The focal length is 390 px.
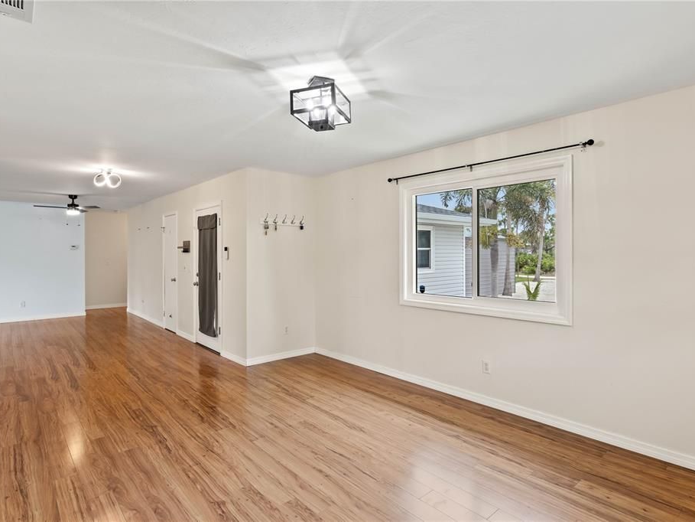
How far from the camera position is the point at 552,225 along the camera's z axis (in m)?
3.27

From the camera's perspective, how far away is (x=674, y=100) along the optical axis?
2.60 m

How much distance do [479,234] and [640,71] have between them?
1769 mm

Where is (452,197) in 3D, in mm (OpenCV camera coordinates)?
(1082, -652, 4030)

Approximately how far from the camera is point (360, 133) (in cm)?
352

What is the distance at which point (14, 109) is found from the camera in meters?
2.84

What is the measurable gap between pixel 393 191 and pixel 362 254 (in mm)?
883

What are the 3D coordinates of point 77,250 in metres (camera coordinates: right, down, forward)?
(-6.03, -0.23, 8.76)

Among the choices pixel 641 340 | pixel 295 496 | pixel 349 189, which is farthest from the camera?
pixel 349 189

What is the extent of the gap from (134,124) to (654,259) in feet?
13.3

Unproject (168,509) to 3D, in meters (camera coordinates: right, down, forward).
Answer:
(-0.99, 1.38, 2.17)

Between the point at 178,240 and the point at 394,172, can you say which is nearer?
the point at 394,172

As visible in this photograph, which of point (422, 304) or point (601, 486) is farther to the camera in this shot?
point (422, 304)

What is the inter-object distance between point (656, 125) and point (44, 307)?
10524mm

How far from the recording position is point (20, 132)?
3.39 m

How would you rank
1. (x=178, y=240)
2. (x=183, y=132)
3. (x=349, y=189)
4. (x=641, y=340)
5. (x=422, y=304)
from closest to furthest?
(x=641, y=340) → (x=183, y=132) → (x=422, y=304) → (x=349, y=189) → (x=178, y=240)

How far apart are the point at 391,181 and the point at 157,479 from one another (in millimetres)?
3476

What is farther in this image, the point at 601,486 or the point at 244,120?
the point at 244,120

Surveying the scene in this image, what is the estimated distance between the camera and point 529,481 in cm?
242

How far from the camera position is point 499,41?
2.00m

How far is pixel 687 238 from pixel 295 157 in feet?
11.5

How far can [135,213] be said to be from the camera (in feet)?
28.8

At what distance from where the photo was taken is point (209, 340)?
5.82 meters
